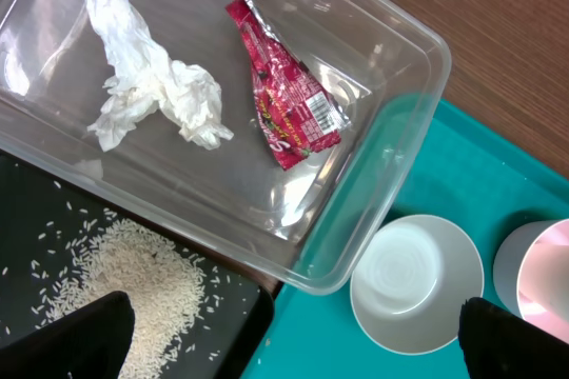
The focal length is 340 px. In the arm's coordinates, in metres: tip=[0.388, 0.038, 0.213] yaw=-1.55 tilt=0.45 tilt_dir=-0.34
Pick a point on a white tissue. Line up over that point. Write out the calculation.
White tissue: at (155, 82)
Where the gripper would land: (255, 218)
Gap right in the image ≈ -0.073 m
Gap up in the image ≈ 0.103 m
Image right, in the arm's axes = (cos(yaw), sin(yaw)) = (cos(-1.55), sin(-1.55)) = (0.021, -1.000)
Image up, in the arm's axes = (-sin(yaw), cos(yaw)) = (1.000, 0.021)
Move = gap right × image right + gap up × image up = -0.073 × (0.021, -1.000) + 0.103 × (1.000, 0.021) = (0.101, 0.075) m
New position = tip + move = (0.388, 0.038) + (0.101, 0.075) = (0.489, 0.113) m
Length of the move = √(0.101² + 0.075²) = 0.126 m
Already lined up (within 0.02 m)? 0.126 ≥ 0.02, so no
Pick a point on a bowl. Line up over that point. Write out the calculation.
Bowl: at (417, 277)
Where the gripper would land: (255, 218)
Gap right in the image ≈ 0.157 m
Gap up in the image ≈ -0.058 m
Image right, in the arm's axes = (cos(yaw), sin(yaw)) = (cos(-1.55), sin(-1.55)) = (0.021, -1.000)
Image up, in the arm's axes = (-sin(yaw), cos(yaw)) = (1.000, 0.021)
Move = gap right × image right + gap up × image up = 0.157 × (0.021, -1.000) + (-0.058) × (1.000, 0.021) = (-0.055, -0.158) m
New position = tip + move = (0.388, 0.038) + (-0.055, -0.158) = (0.333, -0.120) m
Length of the move = √((-0.055)² + (-0.158)²) = 0.167 m
Already lined up (within 0.02 m)? 0.167 ≥ 0.02, so no
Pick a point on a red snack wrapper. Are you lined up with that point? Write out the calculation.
Red snack wrapper: at (300, 116)
Where the gripper would land: (255, 218)
Gap right in the image ≈ 0.036 m
Gap up in the image ≈ 0.088 m
Image right, in the arm's axes = (cos(yaw), sin(yaw)) = (cos(-1.55), sin(-1.55)) = (0.021, -1.000)
Image up, in the arm's axes = (-sin(yaw), cos(yaw)) = (1.000, 0.021)
Move = gap right × image right + gap up × image up = 0.036 × (0.021, -1.000) + 0.088 × (1.000, 0.021) = (0.089, -0.034) m
New position = tip + move = (0.388, 0.038) + (0.089, -0.034) = (0.477, 0.004) m
Length of the move = √(0.089² + (-0.034)²) = 0.095 m
Lined up (within 0.02 m)? 0.095 ≥ 0.02, so no
